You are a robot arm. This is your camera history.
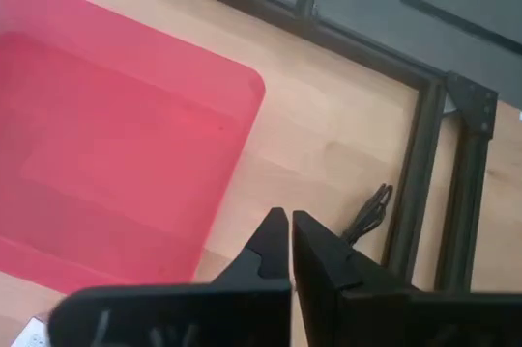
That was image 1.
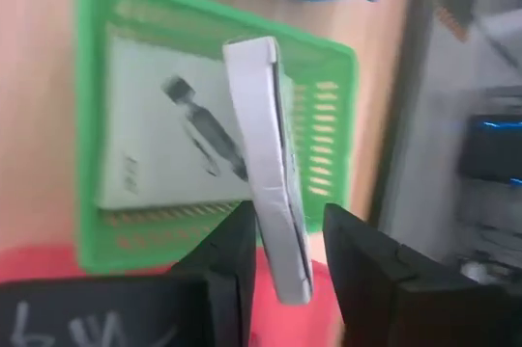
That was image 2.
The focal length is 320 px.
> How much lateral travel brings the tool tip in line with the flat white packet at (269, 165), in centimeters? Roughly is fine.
Left 1 cm
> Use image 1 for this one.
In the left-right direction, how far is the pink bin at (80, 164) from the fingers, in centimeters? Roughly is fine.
Left 16 cm
